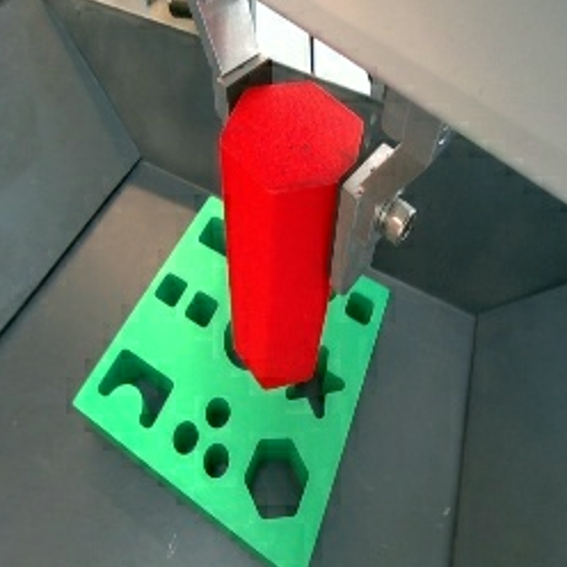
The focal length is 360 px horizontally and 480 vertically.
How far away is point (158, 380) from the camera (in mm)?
353

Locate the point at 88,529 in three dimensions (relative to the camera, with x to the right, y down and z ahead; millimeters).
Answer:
(-176, 166, 315)

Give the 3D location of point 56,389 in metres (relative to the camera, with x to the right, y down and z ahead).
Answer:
(-0.241, 0.085, 0.371)

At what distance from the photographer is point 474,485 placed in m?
0.333

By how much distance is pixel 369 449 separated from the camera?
360 millimetres

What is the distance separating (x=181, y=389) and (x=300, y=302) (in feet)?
0.693

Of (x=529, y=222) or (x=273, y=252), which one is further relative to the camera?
(x=529, y=222)

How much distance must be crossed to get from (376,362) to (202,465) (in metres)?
0.208

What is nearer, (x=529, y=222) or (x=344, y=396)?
(x=344, y=396)

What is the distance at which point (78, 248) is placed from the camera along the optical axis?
45.5 cm

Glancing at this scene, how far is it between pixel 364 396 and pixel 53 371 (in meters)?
0.337

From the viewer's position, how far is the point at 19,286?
40.8 cm

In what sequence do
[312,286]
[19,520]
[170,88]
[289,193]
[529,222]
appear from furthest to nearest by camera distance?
[170,88] → [529,222] → [19,520] → [312,286] → [289,193]

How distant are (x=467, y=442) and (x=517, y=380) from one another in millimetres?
67

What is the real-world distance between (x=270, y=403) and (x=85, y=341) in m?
0.226

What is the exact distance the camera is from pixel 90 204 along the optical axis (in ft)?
1.555

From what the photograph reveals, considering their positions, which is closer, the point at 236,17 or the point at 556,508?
the point at 236,17

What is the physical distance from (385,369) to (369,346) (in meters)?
0.059

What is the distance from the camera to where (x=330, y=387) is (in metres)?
0.358

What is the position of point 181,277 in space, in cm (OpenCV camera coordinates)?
(-10.9, -0.5, 38.2)

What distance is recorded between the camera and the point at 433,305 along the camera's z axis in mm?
442

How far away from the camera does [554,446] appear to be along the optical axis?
304 mm

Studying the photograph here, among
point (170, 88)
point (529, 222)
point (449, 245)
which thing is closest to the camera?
point (529, 222)
